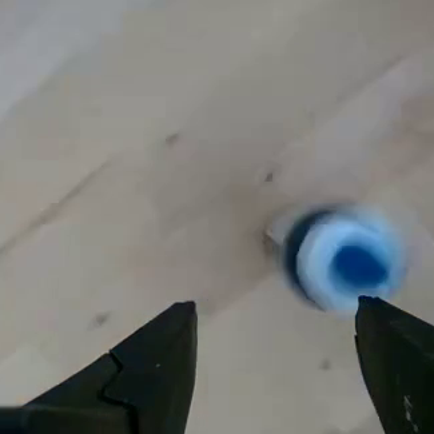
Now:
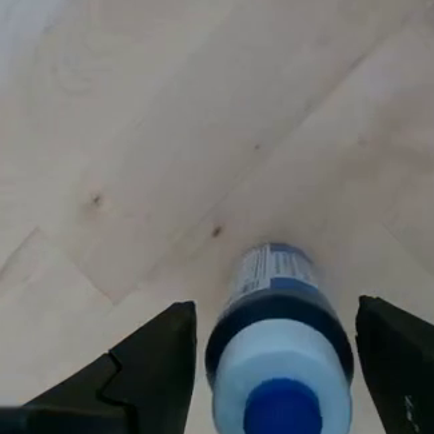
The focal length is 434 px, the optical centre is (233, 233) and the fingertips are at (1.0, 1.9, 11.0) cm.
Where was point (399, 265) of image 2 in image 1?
[405, 222]
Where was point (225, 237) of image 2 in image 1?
[274, 184]
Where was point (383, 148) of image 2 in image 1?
[405, 130]
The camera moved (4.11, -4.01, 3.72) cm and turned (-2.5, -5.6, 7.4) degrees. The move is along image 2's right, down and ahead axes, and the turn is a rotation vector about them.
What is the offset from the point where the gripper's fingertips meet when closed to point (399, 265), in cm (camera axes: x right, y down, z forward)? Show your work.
Same point in image 1: (405, 222)
Lens distortion: small
Corrected for the turn = (405, 222) rotated by (2.5, 5.6, -7.4) degrees = (452, 176)
Disparity in y = 176 - 265 = -89 px
Pixels from centre = 176 - 233 = -57 px
Depth = (focal length * move down - pixels from centre * move ahead) / disparity = (434 * (-4.01) - (-57) * 3.72) / (-89) = (-1740.34 - (-212.04)) / (-89) = -1528.3 / (-89) = 17.2 cm
Right of the camera = (x - centre x) * depth / focal length = (399 - 233) * 17.2 / 434 = 6.6 cm
Down from the camera = (y - centre y) * depth / focal length = (265 - 233) * 17.2 / 434 = 1.3 cm
Offset = (right, down, depth) - fingertips = (6.6, 1.3, 17.2) - (1.0, 1.9, 11.0) = (5.6, -0.6, 6.2) cm
If I closed now, would that point be between the fingertips? no
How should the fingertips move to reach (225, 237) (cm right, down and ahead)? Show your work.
Same point in image 1: (274, 184)
Lens distortion: small
Corrected for the turn = (274, 184) rotated by (2.5, 5.6, -7.4) degrees = (310, 156)
Disparity in x = 310 - 225 = 85 px
Pixels from centre = 310 - 233 = 77 px
Depth = (focal length * move right - pixels from centre * move ahead) / disparity = (434 * 4.11 - 77 * 3.72) / 85 = (1783.74 - 286.44) / 85 = 1497.3 / 85 = 17.6 cm
Right of the camera = (x - centre x) * depth / focal length = (225 - 233) * 17.6 / 434 = -0.3 cm
Down from the camera = (y - centre y) * depth / focal length = (237 - 233) * 17.6 / 434 = 0.2 cm
Offset = (right, down, depth) - fingertips = (-0.3, 0.2, 17.6) - (1.0, 1.9, 11.0) = (-1.3, -1.7, 6.6) cm
If I closed now, would that point be between the fingertips? no
